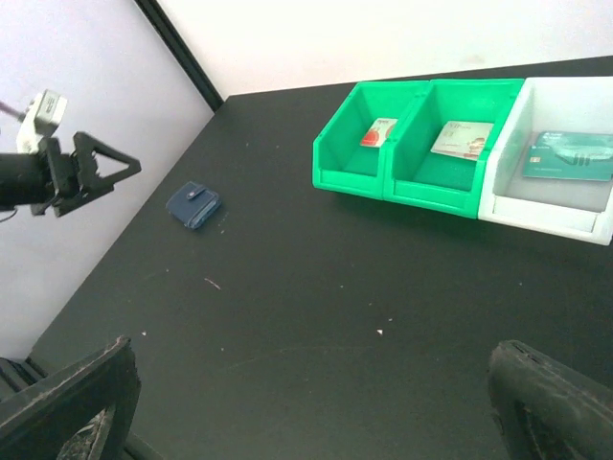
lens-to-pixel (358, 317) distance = 17.3 in
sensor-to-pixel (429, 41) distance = 24.9 in
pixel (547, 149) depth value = 18.1 in
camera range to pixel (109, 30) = 30.4 in
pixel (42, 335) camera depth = 26.9 in
